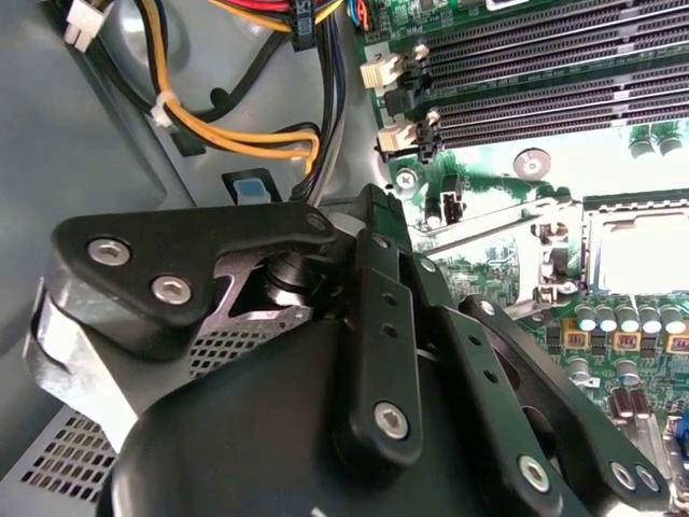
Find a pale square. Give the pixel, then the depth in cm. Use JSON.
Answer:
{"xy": [635, 253], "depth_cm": 14.5}

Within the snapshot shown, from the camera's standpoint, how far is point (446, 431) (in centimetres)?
7.8

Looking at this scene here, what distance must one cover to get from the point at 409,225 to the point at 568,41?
83 mm

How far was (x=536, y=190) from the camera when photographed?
0.15m

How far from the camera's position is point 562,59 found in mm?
114

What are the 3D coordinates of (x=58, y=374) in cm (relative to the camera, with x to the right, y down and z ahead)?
(-5.3, 2.2, 7.9)

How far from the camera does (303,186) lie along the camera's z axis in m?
0.15

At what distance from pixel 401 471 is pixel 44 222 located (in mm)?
144

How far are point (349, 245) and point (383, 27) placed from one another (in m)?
0.07

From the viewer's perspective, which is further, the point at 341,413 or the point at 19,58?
the point at 19,58

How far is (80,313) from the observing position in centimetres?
6.9

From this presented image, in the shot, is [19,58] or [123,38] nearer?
[19,58]

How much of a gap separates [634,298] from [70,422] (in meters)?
0.20

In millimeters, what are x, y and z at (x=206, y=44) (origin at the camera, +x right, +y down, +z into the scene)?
(-51, -79, 158)

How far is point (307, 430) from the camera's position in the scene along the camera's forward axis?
0.07 m

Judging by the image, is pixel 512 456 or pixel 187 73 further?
pixel 187 73

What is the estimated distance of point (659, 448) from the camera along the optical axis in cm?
19.2

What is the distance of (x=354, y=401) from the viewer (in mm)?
65
